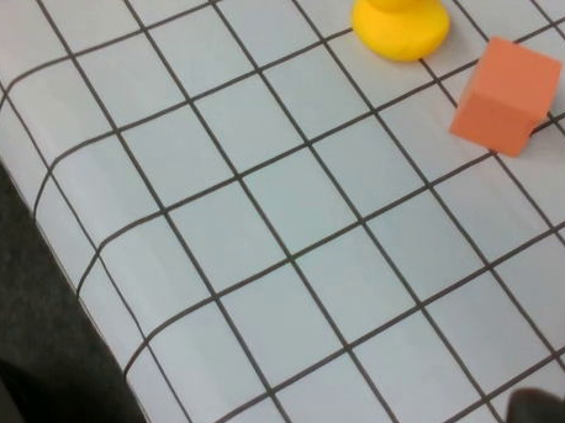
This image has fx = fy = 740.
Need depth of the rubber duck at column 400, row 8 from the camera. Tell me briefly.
Roughly 38.3cm from the viewpoint.
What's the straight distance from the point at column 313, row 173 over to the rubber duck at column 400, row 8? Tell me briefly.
About 9.5cm, straight-line.
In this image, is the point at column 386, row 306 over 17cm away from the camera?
yes
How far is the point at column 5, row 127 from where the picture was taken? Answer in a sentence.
Its depth is about 38.2cm.
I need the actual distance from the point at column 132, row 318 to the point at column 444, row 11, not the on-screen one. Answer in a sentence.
It comes to 22.5cm.
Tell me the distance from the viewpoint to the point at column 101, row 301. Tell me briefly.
35.4cm or so.
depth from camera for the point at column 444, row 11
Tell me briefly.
About 39.8cm from the camera.
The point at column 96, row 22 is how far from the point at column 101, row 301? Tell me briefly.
Around 14.7cm.
